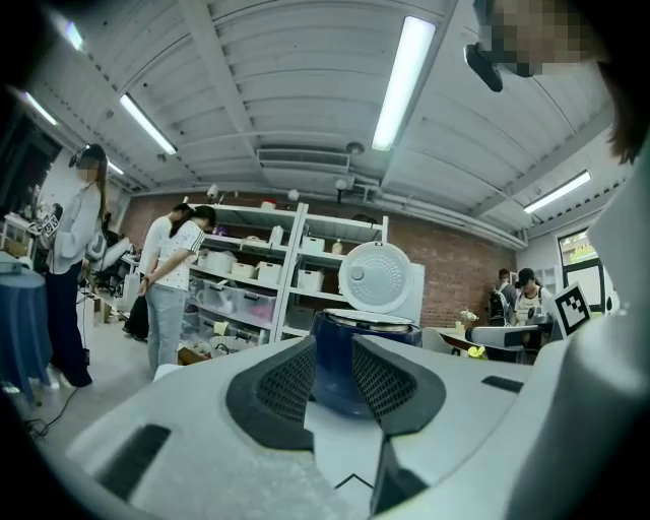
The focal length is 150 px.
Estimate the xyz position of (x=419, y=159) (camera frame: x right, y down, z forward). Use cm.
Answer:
(119.1, -134.6, 167.5)

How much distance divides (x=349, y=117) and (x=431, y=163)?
1225 millimetres

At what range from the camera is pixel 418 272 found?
1.613m

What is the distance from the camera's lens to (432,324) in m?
2.096

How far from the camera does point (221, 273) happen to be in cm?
154.5

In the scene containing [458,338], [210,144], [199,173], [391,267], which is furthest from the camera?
[199,173]

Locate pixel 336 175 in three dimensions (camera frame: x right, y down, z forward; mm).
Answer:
(78, -1147, 1914)

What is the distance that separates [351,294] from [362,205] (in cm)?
219.3

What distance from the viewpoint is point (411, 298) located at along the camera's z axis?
61.39 inches

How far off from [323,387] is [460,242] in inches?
129.48

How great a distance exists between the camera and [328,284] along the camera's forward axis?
2101mm

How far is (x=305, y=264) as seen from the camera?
2.143m

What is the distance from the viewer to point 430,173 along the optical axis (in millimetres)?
1837

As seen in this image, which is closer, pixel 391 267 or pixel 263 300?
pixel 391 267

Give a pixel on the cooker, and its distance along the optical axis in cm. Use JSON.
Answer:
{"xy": [366, 328], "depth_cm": 26.5}

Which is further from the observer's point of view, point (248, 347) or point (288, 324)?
point (288, 324)

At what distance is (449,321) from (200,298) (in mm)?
3587

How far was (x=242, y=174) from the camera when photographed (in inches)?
97.61
